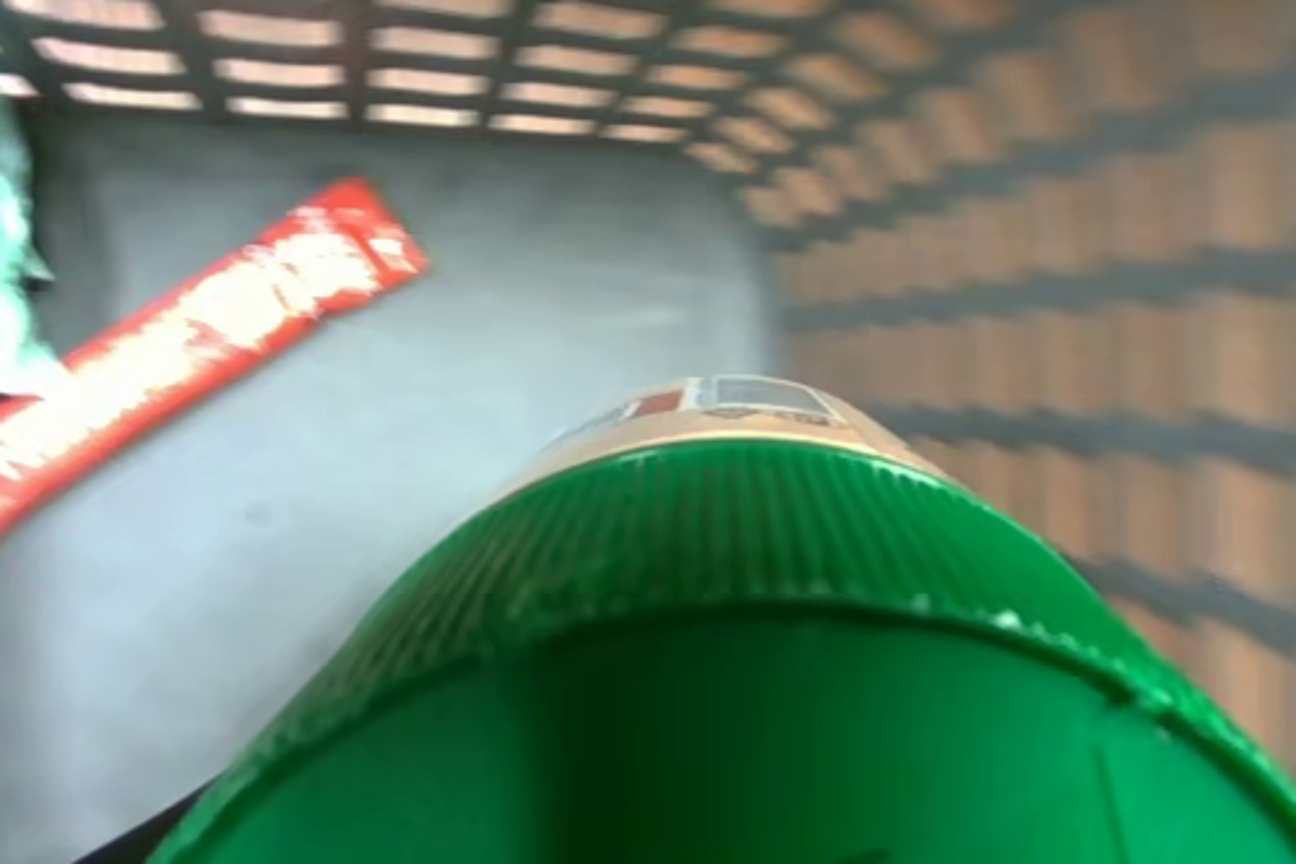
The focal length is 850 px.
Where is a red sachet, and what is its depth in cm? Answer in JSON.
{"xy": [337, 253], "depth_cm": 25.2}
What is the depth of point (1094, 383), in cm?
19.3
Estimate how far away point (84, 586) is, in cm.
23.5
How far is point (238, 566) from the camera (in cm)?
25.0
